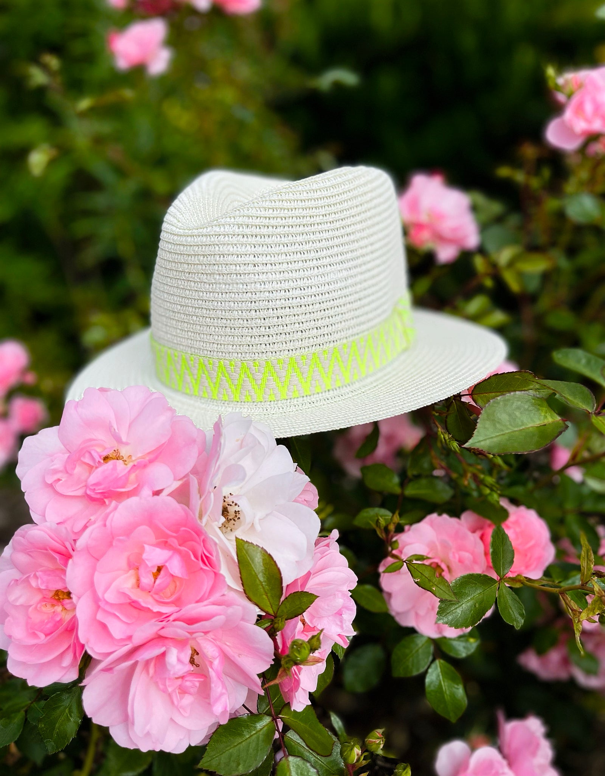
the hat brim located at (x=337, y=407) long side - 32 centimeters
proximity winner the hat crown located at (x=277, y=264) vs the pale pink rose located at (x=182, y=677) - The pale pink rose
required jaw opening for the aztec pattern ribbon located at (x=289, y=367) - 3 centimeters
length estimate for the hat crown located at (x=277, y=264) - 18 centimeters
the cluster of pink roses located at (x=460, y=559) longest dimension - 11 centimeters
